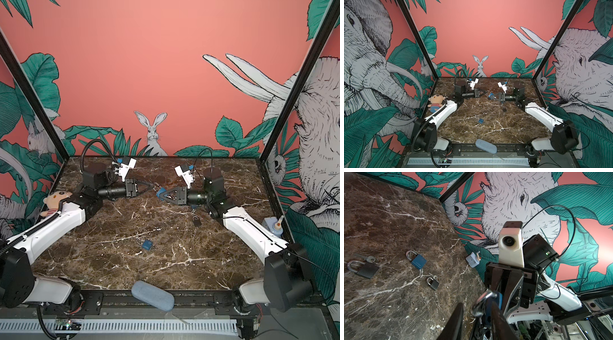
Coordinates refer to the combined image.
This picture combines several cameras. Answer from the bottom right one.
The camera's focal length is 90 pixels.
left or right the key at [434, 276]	Left
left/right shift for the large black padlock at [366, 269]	0.266 m to the left
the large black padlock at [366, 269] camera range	0.230 m
